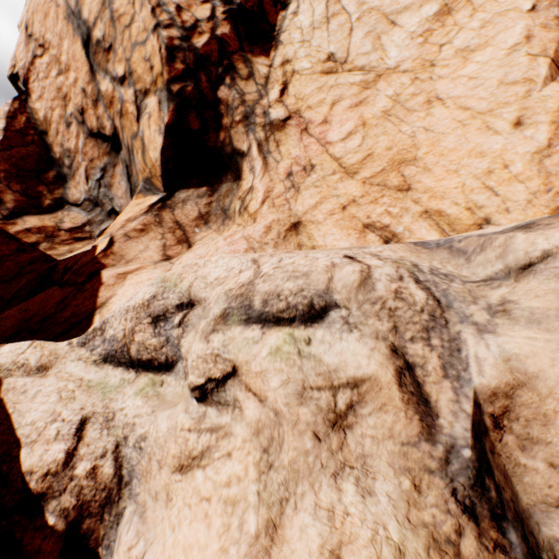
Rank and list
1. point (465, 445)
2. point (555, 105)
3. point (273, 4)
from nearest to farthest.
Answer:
point (465, 445), point (555, 105), point (273, 4)

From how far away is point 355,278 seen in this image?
261 cm

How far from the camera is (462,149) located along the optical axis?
7.43 metres

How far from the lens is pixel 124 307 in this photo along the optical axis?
4.86 meters

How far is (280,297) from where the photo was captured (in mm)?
2902

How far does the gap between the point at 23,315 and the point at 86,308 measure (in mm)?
1637

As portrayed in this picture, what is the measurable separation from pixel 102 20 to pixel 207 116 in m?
6.60

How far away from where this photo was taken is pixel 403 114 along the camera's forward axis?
28.6 feet

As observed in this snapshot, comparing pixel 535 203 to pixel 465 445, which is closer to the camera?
pixel 465 445

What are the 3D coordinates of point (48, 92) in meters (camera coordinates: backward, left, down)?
(-14.27, 11.80, -9.57)

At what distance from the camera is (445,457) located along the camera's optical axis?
1.90 metres

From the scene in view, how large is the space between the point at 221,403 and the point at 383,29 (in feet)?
44.4

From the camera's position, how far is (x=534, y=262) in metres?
2.22

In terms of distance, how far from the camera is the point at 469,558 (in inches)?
68.0

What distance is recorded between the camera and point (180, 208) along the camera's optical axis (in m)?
10.3

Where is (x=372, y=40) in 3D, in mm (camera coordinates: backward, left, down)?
(-10281, -3422, -8787)

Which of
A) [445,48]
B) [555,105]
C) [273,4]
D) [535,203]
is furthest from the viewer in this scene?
[273,4]

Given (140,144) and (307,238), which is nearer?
(307,238)

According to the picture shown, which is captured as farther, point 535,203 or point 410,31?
point 410,31

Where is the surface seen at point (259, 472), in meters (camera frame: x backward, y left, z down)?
(-2.28, 0.16, 1.58)

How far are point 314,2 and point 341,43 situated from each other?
7.99 ft

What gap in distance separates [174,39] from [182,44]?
330mm

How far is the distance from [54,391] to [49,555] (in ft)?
6.66
